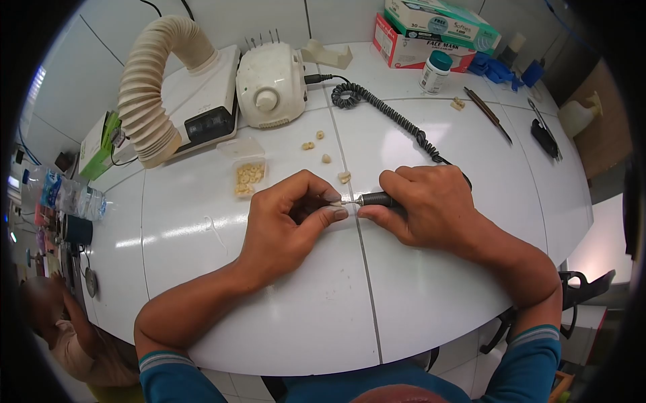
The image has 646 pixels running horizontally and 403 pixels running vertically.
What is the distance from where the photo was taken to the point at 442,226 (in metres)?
0.20

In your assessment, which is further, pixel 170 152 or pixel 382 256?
pixel 382 256

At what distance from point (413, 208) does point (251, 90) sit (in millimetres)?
260

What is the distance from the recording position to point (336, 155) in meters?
0.29

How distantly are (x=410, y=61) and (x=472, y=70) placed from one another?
18.4 cm

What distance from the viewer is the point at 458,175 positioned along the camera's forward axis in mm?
202

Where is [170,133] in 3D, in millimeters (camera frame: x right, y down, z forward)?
(-172, -84, 174)

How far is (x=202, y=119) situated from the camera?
0.24 meters

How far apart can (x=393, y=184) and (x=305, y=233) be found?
0.11 m

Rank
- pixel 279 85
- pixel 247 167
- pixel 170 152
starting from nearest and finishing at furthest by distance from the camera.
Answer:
1. pixel 170 152
2. pixel 279 85
3. pixel 247 167

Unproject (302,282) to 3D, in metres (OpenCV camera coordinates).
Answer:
(-0.028, 0.097, 0.256)

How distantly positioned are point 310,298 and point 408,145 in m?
0.26

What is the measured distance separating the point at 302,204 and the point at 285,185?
68 millimetres

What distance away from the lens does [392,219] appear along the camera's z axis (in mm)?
222

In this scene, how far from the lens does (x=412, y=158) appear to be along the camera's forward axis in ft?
0.93

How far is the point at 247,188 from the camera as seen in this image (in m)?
0.28

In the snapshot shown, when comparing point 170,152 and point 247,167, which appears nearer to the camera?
point 170,152

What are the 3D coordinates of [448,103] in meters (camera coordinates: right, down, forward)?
(0.230, -0.194, 0.293)

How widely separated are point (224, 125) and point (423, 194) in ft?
0.90

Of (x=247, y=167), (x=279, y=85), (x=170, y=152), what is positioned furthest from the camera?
(x=247, y=167)

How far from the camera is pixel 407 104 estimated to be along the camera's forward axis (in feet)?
0.98

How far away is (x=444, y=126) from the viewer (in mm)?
282

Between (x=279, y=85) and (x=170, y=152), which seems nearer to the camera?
(x=170, y=152)
